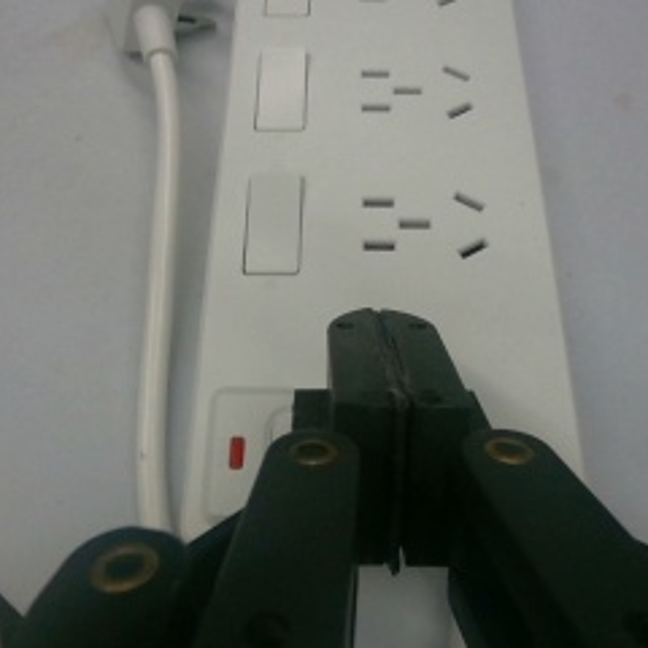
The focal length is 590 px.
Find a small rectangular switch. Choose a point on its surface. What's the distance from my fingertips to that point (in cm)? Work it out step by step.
Where the fingertips would meet: pixel (372, 357), depth ≈ 11.2 cm
Small rectangular switch: pixel (282, 109), depth ≈ 16.3 cm
Ahead = object depth − fingertip depth = 16.3 − 11.2 = 5.1 cm
Right of the fingertips ≈ -2.1 cm
Down from the fingertips ≈ -6.6 cm
Straight-line distance = √(ahead² + right² + down²) = √(5.1² + (-2.1)² + (-6.6)²) = 8.6 cm
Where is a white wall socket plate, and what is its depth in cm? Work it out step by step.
Pixel: (379, 214)
Opposite edges: (209, 269), (543, 220)
Apparent size = √((543 − 209)² + (269 − 220)²) = 338 px
Physical size ≈ 8.5 cm
Distance from the camera = focal length × physical size / apparent size = 590 × 8.5 / 338 = 14.8 cm
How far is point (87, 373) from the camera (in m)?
0.159
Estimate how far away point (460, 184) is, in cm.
15.4
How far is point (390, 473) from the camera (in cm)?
7.8
